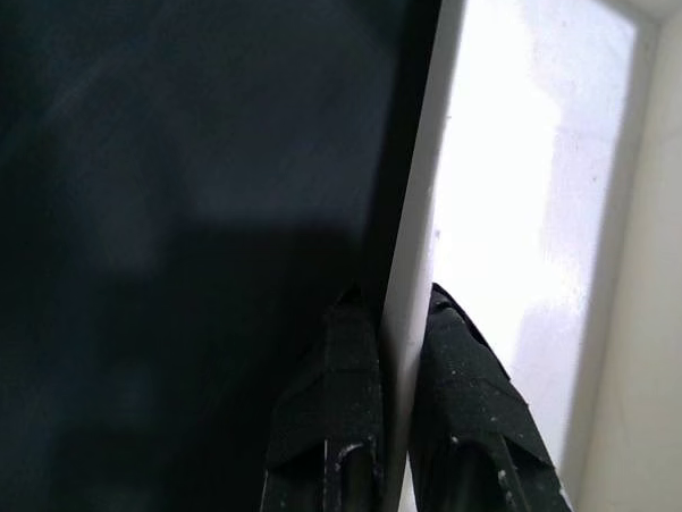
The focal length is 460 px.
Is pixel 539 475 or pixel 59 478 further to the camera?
pixel 59 478

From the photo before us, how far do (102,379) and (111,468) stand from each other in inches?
0.82

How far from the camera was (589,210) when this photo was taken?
16.0 centimetres

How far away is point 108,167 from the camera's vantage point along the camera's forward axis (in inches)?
4.68

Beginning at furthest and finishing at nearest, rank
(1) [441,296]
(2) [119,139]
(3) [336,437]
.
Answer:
(2) [119,139]
(1) [441,296]
(3) [336,437]

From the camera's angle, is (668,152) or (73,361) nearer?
(73,361)

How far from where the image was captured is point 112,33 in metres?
0.122

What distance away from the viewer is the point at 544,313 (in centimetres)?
15.0

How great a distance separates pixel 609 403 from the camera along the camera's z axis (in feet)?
0.512

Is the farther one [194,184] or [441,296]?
[194,184]

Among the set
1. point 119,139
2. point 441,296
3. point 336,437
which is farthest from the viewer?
point 119,139

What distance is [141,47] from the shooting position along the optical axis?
0.124m

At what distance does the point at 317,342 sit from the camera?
7.5cm

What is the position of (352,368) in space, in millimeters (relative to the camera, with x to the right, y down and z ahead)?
(2, 17, 69)

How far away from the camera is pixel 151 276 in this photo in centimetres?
11.7

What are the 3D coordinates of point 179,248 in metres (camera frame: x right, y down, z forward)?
(-0.042, -0.002, 0.120)

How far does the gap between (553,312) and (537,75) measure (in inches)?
3.20

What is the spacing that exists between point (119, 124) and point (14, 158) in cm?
2.6

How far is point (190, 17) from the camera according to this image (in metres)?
0.128

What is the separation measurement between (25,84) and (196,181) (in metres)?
0.048

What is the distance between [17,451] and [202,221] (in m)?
0.068

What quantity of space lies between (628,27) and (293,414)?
0.633ft

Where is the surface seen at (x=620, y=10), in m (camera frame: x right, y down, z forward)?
(0.106, -0.093, 0.172)
